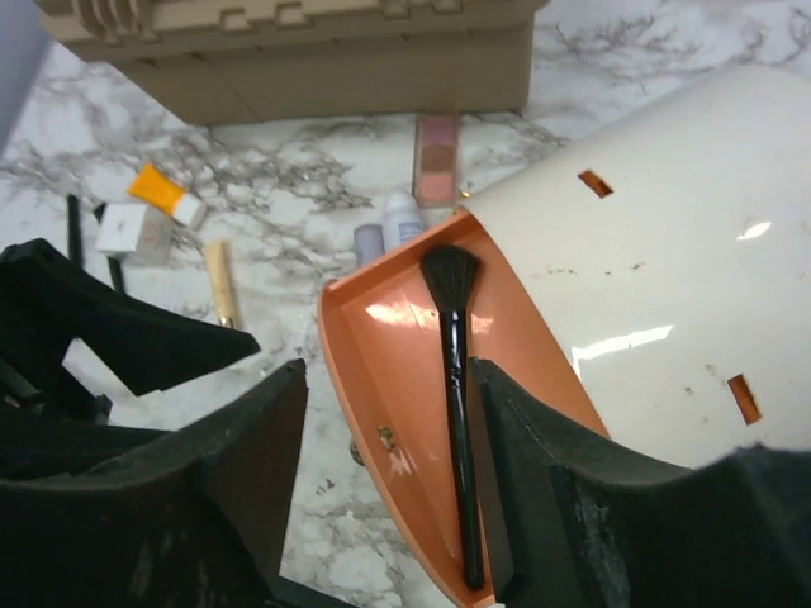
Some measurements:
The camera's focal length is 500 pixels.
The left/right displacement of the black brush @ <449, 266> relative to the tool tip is 1.2 in to the right.
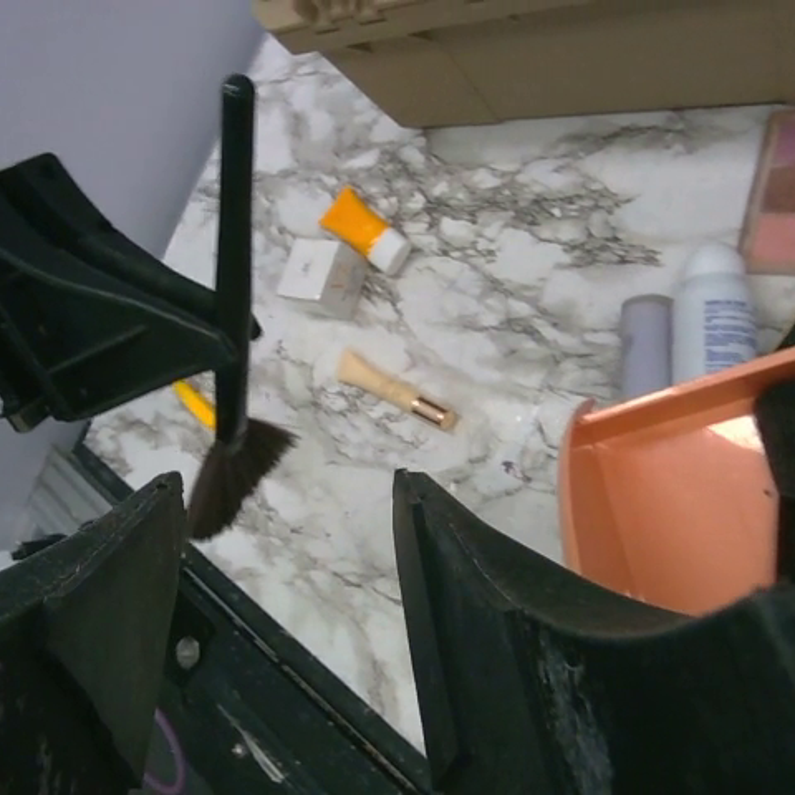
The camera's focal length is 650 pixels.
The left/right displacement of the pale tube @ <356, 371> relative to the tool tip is 1.7 in to the right.
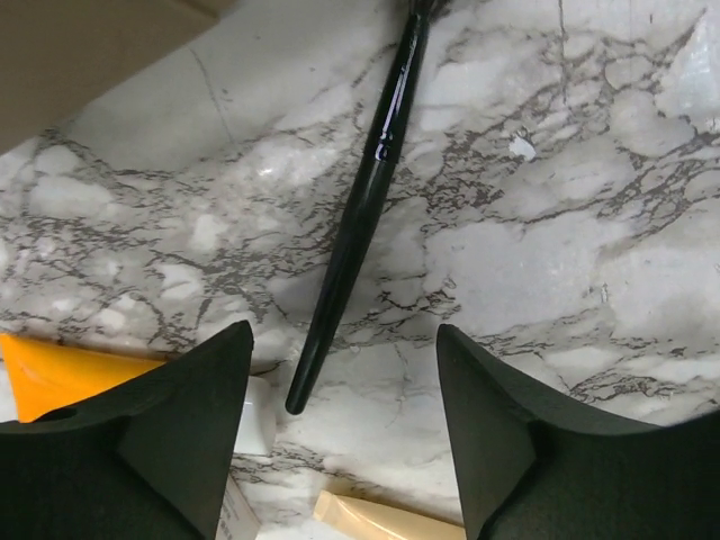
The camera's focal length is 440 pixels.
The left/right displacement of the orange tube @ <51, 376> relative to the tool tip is 4.7 in to the left.
